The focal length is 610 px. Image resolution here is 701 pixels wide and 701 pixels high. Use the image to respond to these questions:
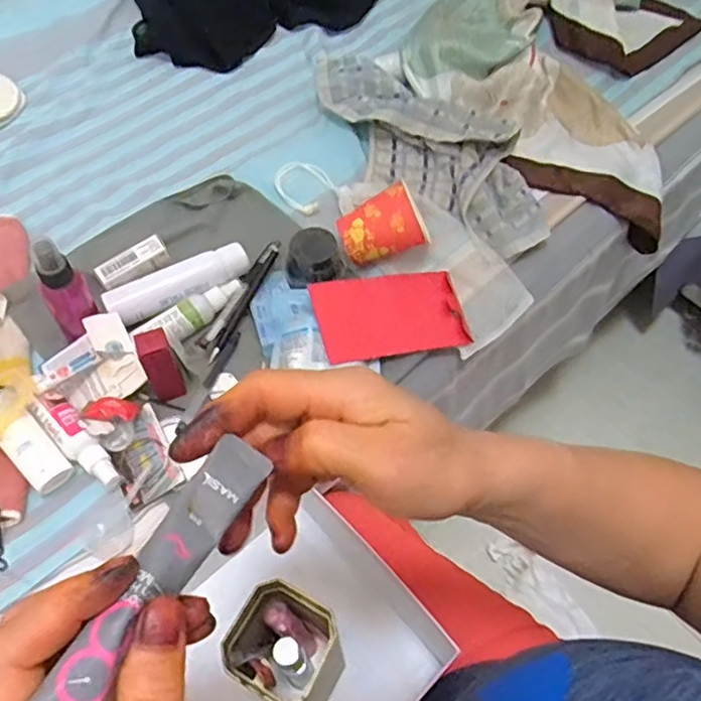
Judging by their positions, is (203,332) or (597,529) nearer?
(597,529)

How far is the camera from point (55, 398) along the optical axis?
0.56 m

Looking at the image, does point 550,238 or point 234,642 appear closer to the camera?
point 234,642

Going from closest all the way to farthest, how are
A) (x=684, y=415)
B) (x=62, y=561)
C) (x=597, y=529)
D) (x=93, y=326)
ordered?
(x=597, y=529)
(x=62, y=561)
(x=93, y=326)
(x=684, y=415)

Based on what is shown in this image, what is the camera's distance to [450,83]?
0.78 m

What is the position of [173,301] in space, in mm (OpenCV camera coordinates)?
(-177, -49, 611)

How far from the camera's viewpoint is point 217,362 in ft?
1.99

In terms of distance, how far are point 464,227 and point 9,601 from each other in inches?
22.39

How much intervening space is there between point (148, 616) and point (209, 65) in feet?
2.63

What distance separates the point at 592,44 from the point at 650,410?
2.251 ft

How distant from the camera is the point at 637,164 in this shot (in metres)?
0.76

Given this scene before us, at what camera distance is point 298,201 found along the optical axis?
2.340ft

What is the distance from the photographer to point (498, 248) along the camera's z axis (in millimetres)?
676

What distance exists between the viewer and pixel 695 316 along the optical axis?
1175mm

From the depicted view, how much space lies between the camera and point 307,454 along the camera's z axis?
0.25 meters

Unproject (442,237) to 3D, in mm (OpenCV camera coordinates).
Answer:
(102, -126, 676)

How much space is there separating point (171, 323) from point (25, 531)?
0.22m

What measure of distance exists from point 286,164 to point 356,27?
0.31 m

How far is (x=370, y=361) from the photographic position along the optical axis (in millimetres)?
595

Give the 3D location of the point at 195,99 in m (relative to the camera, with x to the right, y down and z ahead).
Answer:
(-0.199, -0.324, 0.785)

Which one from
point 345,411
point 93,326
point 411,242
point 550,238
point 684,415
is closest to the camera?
point 345,411

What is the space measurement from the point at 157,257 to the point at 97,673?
0.49m
